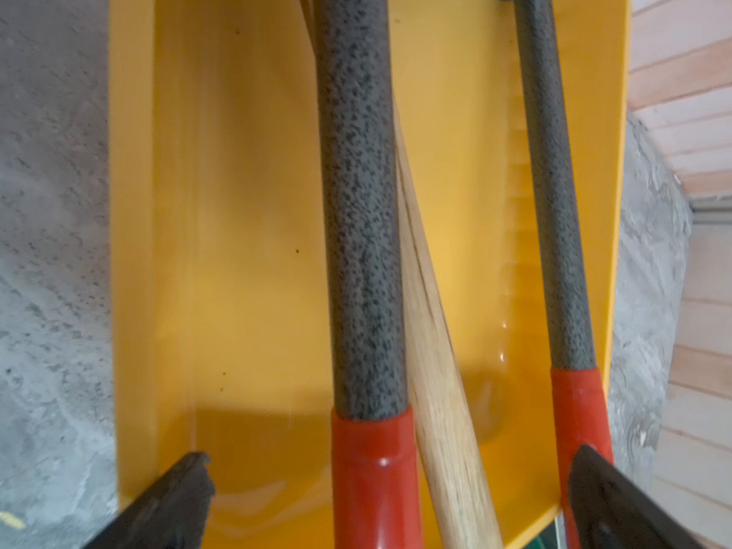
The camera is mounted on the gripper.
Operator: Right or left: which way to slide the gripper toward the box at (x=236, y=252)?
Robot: left
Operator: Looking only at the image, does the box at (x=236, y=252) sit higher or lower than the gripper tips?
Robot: higher
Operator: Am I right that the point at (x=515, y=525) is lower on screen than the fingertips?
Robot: yes
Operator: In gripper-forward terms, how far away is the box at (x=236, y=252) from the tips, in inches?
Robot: 3
